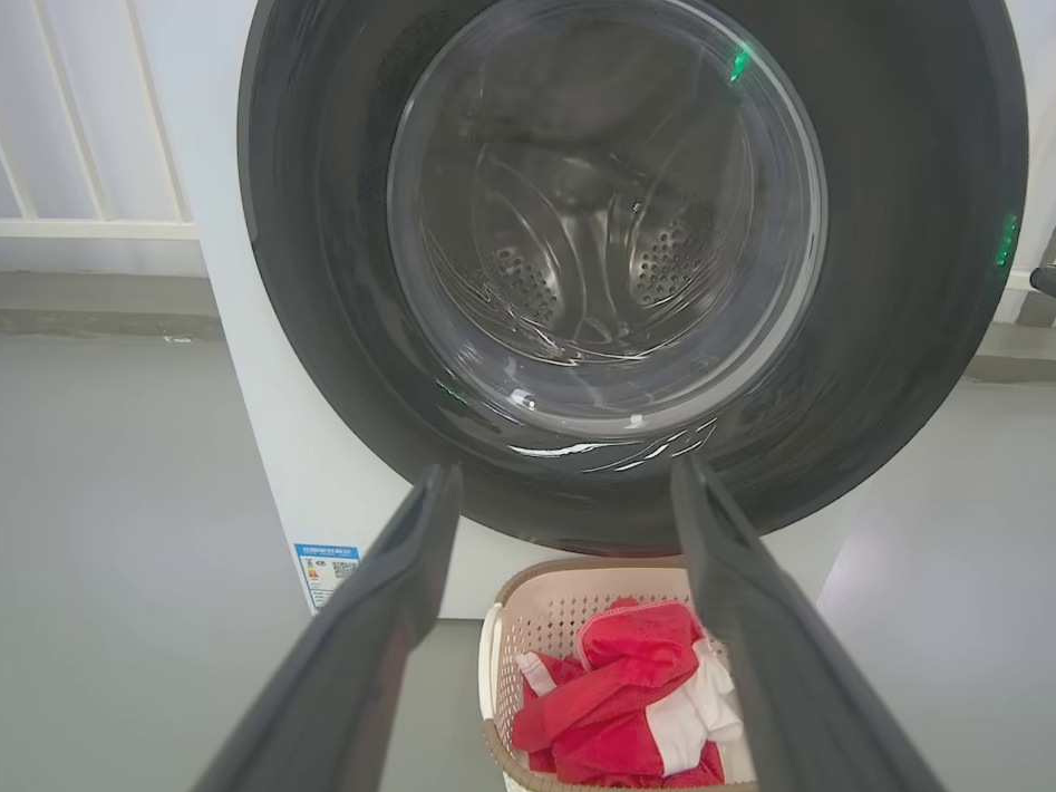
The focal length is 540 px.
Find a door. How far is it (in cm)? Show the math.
Location: (911, 222)
Edges: (258, 276), (1008, 276)
Size in the image = 1008 - 258 = 750 px
True size: about 47.5 cm
Depth = focal length * true size / size in the image = 540 * 47.5 / 750 = 34.2 cm
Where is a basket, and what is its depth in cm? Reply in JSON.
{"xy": [544, 602], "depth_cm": 54.2}
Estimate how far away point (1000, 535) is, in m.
0.79
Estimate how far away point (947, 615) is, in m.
0.66
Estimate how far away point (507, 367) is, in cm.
46.3
